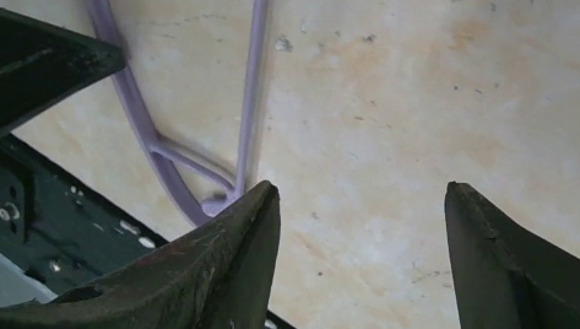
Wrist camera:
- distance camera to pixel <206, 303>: 0.09 meters
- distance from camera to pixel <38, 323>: 0.05 meters
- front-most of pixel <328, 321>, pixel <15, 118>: pixel <15, 118>
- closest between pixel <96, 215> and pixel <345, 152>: pixel <345, 152>
